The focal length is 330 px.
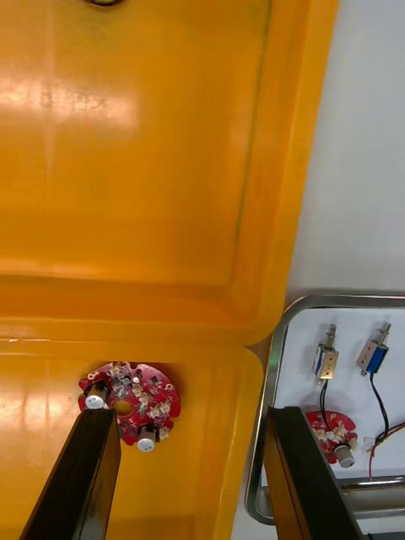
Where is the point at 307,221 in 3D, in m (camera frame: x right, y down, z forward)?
(0.098, -0.035, 0.288)

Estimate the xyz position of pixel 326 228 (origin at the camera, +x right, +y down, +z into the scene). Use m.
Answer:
(0.116, -0.030, 0.292)

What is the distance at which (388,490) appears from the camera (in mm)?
371

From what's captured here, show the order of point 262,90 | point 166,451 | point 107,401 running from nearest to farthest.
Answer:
point 262,90 → point 107,401 → point 166,451

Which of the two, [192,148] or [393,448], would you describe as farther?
[393,448]

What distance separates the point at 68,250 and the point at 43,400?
0.142 metres

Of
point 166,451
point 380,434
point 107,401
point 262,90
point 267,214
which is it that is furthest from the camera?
point 380,434

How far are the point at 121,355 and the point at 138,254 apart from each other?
85 millimetres

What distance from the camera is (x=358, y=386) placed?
340 mm

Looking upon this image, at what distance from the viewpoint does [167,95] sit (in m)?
0.246

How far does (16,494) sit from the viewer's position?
31.9 centimetres

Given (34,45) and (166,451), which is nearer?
(34,45)

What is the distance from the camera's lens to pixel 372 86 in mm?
265

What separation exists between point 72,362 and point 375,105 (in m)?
0.336

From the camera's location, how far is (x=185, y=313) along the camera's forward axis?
0.240m

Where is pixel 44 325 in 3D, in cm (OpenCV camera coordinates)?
(-9.6, 4.1, 21.2)

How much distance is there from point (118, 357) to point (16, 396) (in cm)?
13.6

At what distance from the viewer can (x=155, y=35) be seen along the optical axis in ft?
0.768

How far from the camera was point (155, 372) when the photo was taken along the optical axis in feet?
0.948

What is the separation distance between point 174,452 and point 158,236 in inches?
8.68

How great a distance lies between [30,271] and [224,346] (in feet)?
0.537

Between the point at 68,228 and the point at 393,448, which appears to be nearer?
the point at 68,228

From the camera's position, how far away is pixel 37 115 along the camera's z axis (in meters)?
0.237
